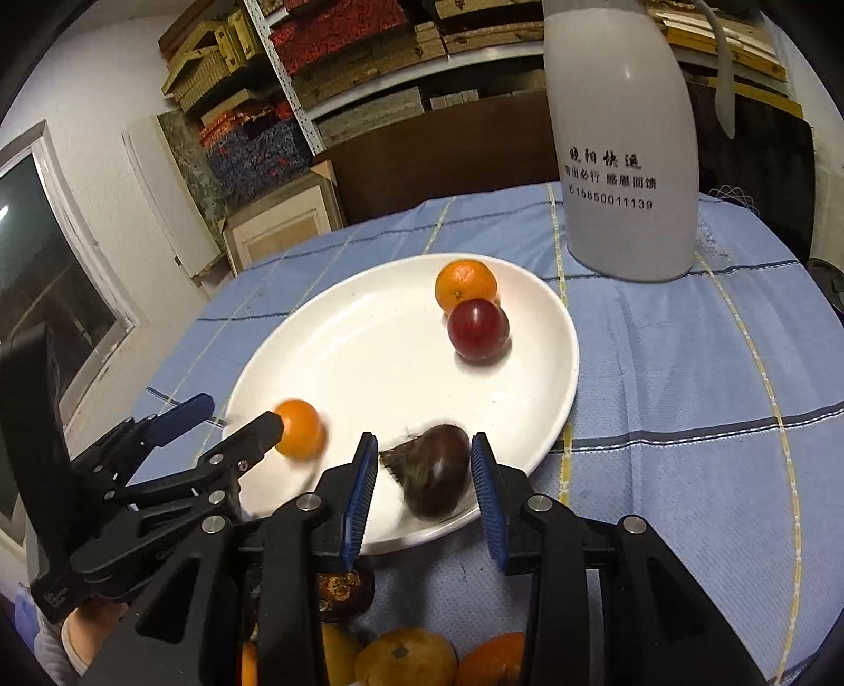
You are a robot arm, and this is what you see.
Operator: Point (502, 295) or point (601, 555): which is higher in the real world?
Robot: point (601, 555)
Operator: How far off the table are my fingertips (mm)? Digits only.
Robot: 54
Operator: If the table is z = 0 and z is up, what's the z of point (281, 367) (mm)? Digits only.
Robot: 17
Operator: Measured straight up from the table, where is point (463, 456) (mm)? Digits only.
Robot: 58
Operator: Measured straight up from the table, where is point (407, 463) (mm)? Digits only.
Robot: 61
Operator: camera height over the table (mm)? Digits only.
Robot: 166
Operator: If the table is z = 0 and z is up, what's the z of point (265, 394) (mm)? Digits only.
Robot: 19
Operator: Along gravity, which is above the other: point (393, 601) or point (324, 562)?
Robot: point (324, 562)
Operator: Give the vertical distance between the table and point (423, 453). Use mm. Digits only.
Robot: 64
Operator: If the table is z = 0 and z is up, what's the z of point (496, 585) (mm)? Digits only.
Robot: 0
